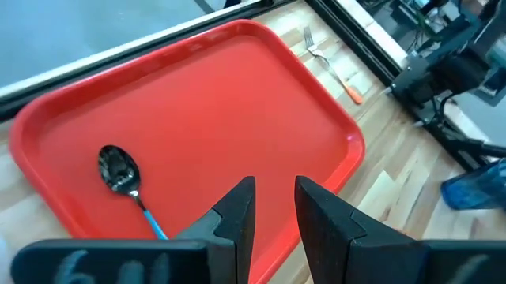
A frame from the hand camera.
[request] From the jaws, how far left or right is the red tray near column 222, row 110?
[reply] Left: 6.4 cm.
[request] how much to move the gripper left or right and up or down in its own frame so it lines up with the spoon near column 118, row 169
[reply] Left: 17.5 cm, down: 7.8 cm.
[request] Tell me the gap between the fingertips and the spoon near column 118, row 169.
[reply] 26.4 cm.
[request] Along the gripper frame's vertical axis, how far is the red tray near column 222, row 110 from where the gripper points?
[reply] Down: 3.6 cm.
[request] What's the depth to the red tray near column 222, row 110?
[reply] 42.2 cm.
